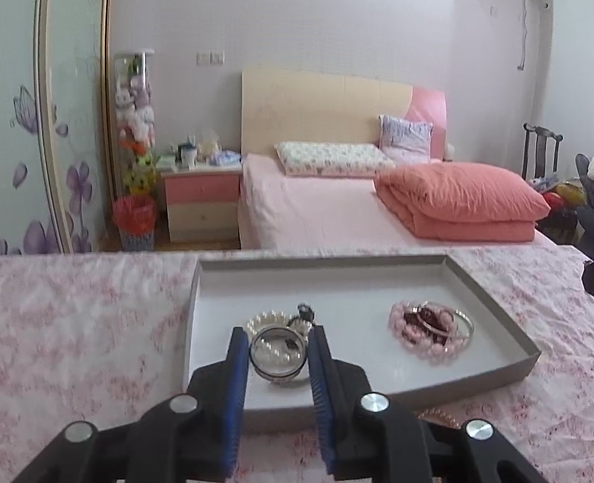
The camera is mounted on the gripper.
Question: Depth to point column 326, row 239, please. Round it.
Answer: ~1.2 metres

Question: How far is point column 558, row 235 from me, looking through this camera? Round it.
Answer: ~2.1 metres

Question: How much distance separates the camera from point column 146, row 148? Round it.
Answer: ~1.9 metres

